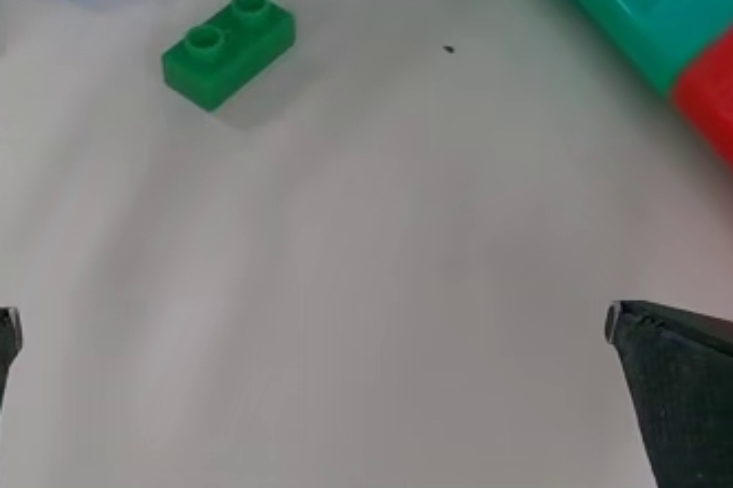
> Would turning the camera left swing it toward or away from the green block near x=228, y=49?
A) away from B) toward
B
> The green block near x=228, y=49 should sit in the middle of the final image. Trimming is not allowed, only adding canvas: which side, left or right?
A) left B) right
A
